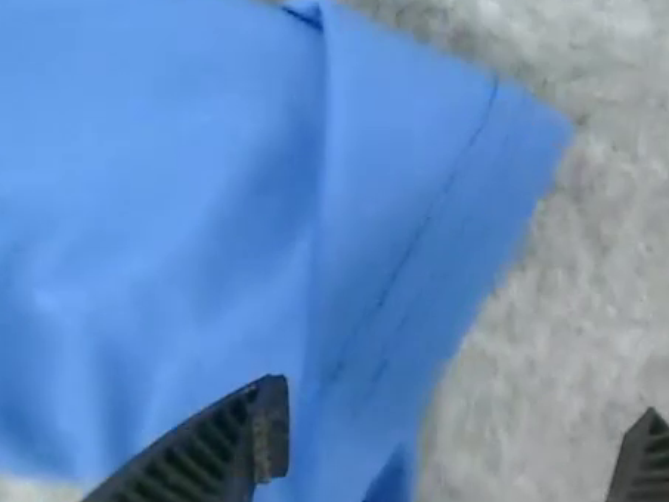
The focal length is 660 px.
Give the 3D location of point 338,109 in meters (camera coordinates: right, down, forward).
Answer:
(0.001, -0.032, 0.155)

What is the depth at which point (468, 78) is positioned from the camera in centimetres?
15.5

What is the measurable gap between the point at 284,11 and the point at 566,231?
86 mm

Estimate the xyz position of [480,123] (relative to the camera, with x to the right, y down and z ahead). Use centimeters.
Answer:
(3.4, -3.0, 15.7)

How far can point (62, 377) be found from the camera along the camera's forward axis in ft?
0.58

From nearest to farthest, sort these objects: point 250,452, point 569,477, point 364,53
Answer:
point 250,452, point 364,53, point 569,477

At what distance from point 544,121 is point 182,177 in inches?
3.43

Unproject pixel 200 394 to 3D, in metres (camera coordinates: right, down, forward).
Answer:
(-0.036, 0.038, 0.175)

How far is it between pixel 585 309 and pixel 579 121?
0.156ft

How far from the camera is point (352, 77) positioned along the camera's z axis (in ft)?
0.50

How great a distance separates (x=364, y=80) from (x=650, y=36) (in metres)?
0.07

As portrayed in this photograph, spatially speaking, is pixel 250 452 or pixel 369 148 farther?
pixel 369 148

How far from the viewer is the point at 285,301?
0.17 metres

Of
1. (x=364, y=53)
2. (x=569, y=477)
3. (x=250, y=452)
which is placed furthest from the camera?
(x=569, y=477)

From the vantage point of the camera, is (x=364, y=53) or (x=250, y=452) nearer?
(x=250, y=452)

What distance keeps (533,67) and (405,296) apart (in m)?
0.06

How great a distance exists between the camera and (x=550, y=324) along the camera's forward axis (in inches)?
6.78

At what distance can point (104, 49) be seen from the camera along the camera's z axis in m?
0.16

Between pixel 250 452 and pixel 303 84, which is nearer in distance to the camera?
pixel 250 452

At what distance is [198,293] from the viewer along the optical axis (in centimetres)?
17.0

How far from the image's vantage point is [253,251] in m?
0.17

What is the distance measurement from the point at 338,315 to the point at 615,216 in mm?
72

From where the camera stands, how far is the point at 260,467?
0.12m
